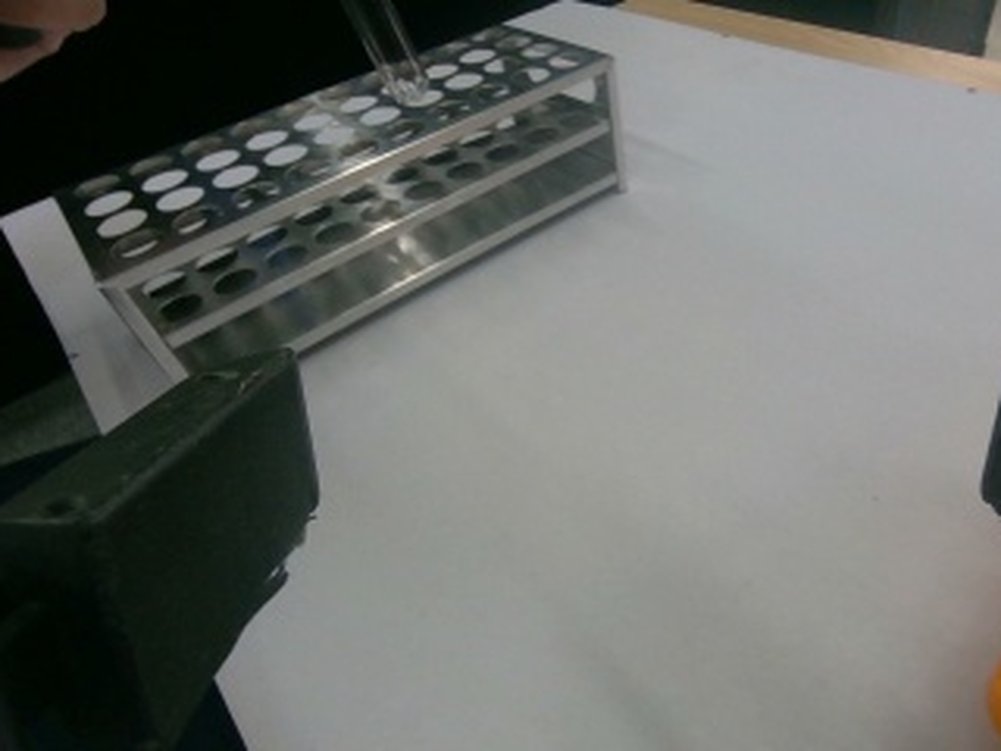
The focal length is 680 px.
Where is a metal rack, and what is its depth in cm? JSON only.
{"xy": [251, 270], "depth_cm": 28.8}
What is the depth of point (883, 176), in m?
0.361
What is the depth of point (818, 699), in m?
0.180
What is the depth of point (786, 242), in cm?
32.8
